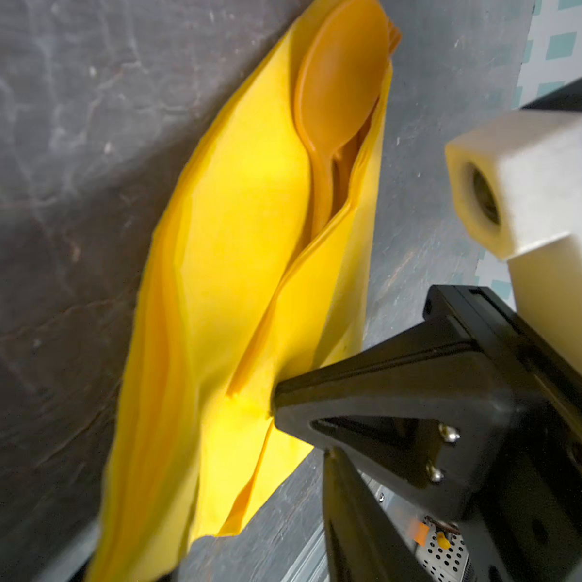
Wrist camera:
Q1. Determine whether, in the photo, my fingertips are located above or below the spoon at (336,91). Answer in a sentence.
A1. In the photo, the fingertips are below the spoon at (336,91).

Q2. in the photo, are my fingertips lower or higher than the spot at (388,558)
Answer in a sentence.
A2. The fingertips are higher in the photo.

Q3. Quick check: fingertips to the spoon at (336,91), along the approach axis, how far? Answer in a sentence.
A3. To be level with the spoon at (336,91), the gripper must still advance 6.8 cm.

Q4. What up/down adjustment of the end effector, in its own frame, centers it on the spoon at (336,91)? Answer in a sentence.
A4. The TCP, moving up or down in the end effector's frame to center on the spoon at (336,91), needs to go 9.2 cm up.

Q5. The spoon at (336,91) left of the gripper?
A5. no

